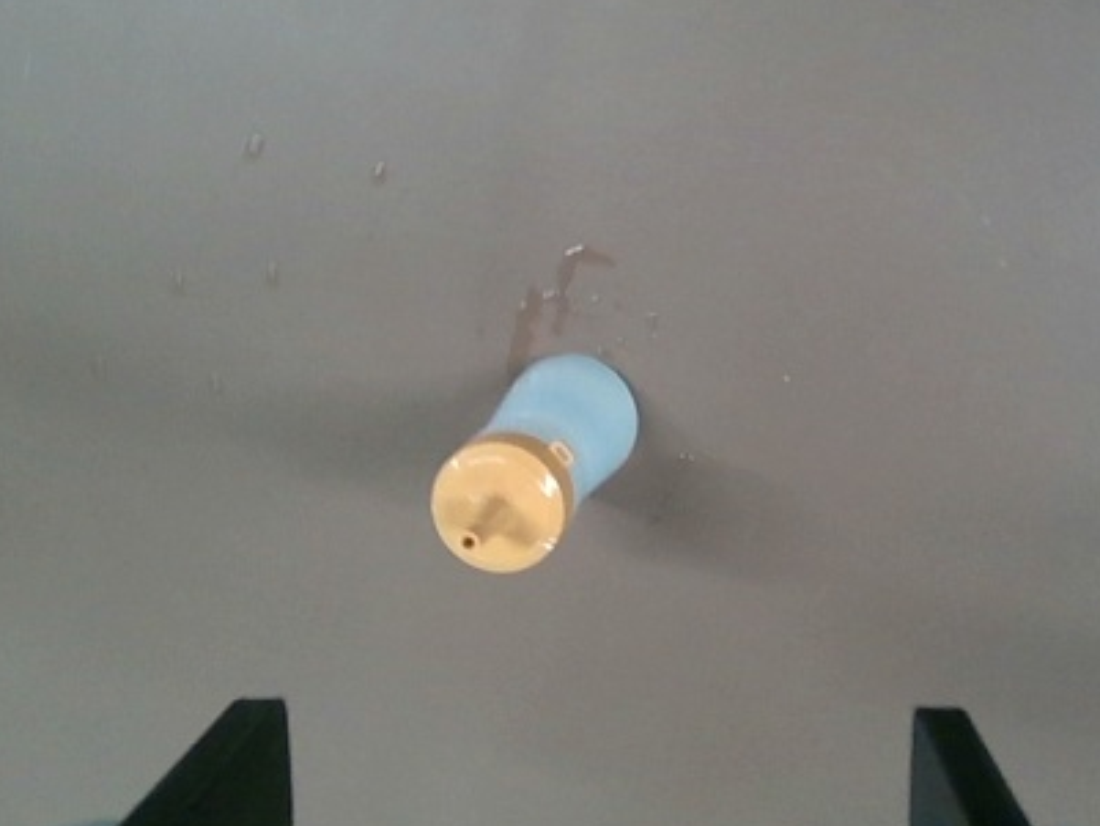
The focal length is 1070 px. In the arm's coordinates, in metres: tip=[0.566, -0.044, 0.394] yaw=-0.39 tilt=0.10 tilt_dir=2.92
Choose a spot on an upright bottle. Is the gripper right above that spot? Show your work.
Upright bottle: at (530, 476)
Where the gripper would land: (723, 355)
Error right in the image ≈ -0.067 m
Error up in the image ≈ -0.023 m
Image right, in the arm's axes = (cos(yaw), sin(yaw)) = (cos(-0.39), sin(-0.39)) = (0.925, -0.380)
Image up, in the arm's axes = (-sin(yaw), cos(yaw)) = (0.380, 0.925)
Move = error right × image right + error up × image up = -0.067 × (0.925, -0.380) + (-0.023) × (0.380, 0.925) = (-0.071, 0.004) m
New position = tip + move = (0.566, -0.044) + (-0.071, 0.004) = (0.495, -0.040) m
Length of the move = √((-0.071)² + 0.004²) = 0.071 m
Lined up (within 0.02 m)? 0.071 ≥ 0.02, so no
